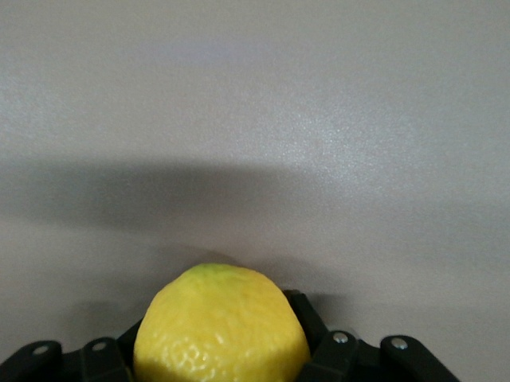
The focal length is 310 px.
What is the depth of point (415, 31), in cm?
13.5
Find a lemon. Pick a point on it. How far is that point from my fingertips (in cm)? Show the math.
Where the fingertips would meet: at (236, 304), depth ≈ 16.4 cm
Lemon: at (220, 324), depth ≈ 9.6 cm
Forward = object depth − fingertip depth = 9.6 − 16.4 = -6.8 cm
Right of the fingertips ≈ -0.1 cm
Down from the fingertips ≈ -1.9 cm
Distance = √(forward² + right² + down²) = √((-6.8)² + (-0.1)² + (-1.9)²) = 7.1 cm
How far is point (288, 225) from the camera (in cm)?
14.1
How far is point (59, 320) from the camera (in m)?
0.145
